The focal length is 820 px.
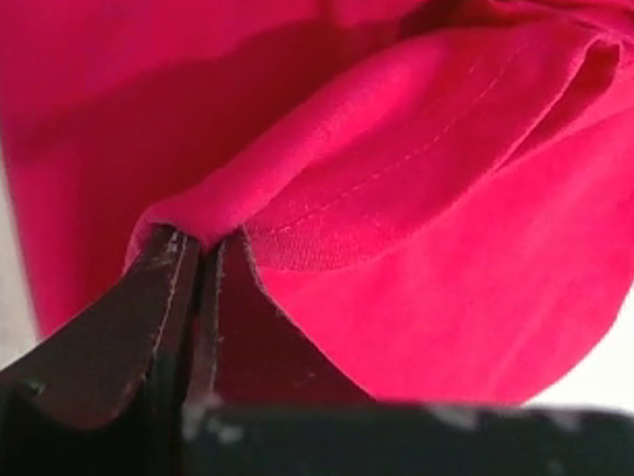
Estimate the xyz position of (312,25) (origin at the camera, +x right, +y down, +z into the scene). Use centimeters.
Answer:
(-0.1, -5.0, 19.1)

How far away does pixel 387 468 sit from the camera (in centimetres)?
3.3

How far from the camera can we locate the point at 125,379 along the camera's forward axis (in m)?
0.077

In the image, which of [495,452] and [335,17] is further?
[335,17]

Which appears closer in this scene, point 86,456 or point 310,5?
point 86,456

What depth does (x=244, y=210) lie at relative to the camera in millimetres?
154

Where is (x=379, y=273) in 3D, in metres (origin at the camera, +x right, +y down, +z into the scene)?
(0.016, 0.009, 0.224)

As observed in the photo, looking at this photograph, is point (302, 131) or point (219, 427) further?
point (302, 131)

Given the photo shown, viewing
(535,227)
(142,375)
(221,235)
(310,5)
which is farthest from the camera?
(535,227)

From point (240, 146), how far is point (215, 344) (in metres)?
0.108

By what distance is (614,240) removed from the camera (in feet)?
0.970

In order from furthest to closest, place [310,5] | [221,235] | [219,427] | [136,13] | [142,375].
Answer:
[310,5] > [136,13] > [221,235] > [142,375] > [219,427]

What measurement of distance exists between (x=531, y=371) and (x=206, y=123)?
174 mm

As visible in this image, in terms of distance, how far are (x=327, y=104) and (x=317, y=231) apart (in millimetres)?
28

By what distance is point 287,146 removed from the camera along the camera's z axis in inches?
6.59

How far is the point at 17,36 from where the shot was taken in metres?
0.153

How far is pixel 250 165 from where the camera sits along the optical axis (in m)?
0.161

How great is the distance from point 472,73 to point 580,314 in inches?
5.59

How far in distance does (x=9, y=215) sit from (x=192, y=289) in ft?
0.278

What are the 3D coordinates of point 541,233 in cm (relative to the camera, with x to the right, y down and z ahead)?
(7.0, -0.2, 26.6)

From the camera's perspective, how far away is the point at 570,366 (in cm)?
32.3

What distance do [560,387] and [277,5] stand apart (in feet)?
0.879

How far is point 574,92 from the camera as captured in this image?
218mm
